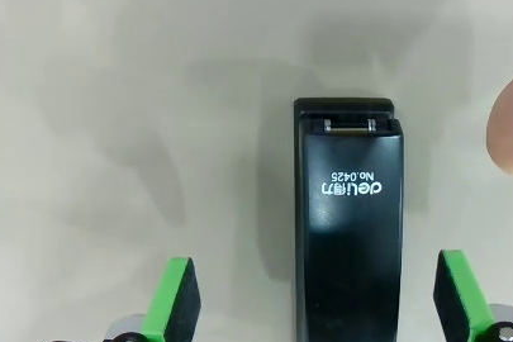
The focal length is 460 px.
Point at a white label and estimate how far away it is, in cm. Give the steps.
Pixel: (343, 183)
Opposite edges: (323, 183), (380, 183)
Size in pixels = 380 - 323 = 57 px
True size ≈ 1.5 cm
Distance = focal length * true size / size in pixels = 460 * 1.5 / 57 = 12.1 cm
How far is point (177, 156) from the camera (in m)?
0.16
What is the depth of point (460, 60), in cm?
14.7
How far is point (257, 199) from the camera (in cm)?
16.4
